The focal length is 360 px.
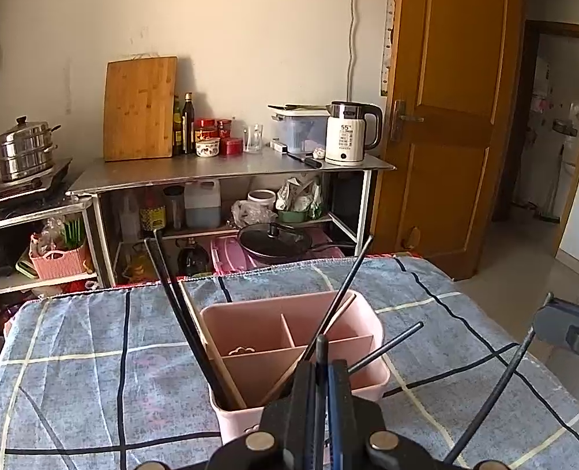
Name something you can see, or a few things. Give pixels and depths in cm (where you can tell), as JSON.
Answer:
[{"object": "black chopstick", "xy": [318, 436]}, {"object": "blue checked cloth", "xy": [93, 401], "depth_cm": 33.6}, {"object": "steel shelf", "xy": [232, 170], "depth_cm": 121.4}, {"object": "pink utensil caddy", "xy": [301, 343]}, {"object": "wooden door", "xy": [445, 101], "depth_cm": 141.1}]

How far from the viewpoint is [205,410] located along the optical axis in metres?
0.35

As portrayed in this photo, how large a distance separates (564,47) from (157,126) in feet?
11.03

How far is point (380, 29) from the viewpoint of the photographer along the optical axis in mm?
1539

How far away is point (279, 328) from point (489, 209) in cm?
186.8

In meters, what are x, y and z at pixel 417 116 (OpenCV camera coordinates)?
(0.534, -0.524, 1.402)

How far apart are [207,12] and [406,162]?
1.10 m

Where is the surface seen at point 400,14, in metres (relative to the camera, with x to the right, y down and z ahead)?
(0.418, -0.910, 1.185)

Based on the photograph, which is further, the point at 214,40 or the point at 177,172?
the point at 214,40

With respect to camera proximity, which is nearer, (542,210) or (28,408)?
(28,408)

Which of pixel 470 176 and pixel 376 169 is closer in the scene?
pixel 376 169

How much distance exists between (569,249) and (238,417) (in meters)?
3.03

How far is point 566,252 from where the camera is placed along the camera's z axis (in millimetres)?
2252

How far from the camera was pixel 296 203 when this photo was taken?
1633mm

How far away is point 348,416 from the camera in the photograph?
82 mm

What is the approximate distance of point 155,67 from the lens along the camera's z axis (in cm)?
129.3

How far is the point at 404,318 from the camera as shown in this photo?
1.661 feet

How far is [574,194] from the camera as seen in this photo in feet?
6.94
